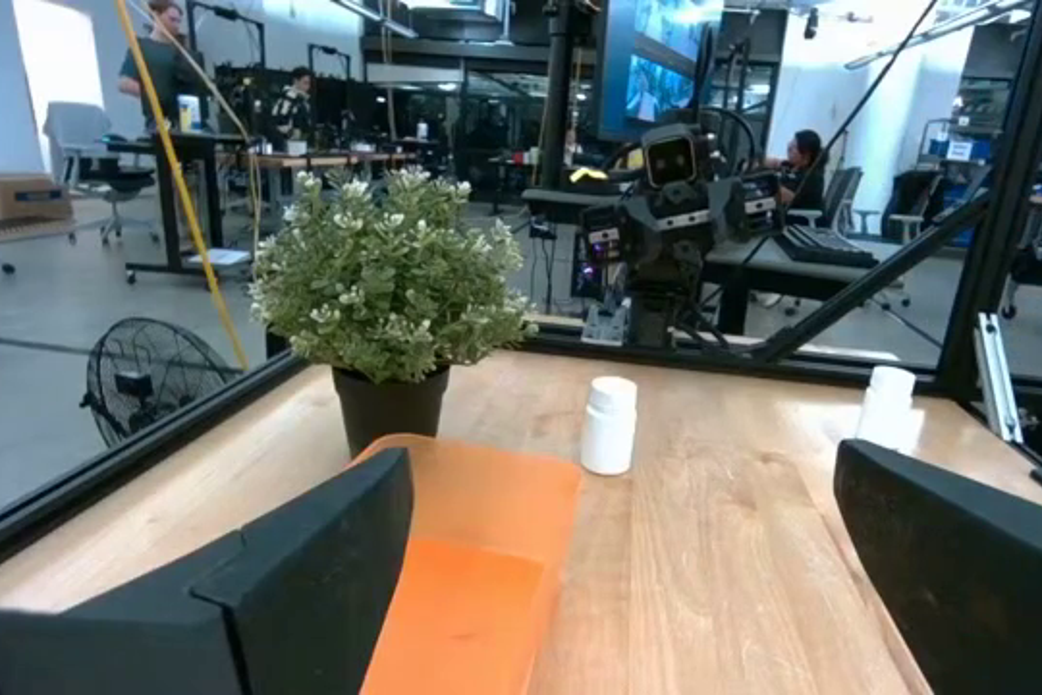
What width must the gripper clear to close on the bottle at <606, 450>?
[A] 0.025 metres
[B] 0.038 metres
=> B
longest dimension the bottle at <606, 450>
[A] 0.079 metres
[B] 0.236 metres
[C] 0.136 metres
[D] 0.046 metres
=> A
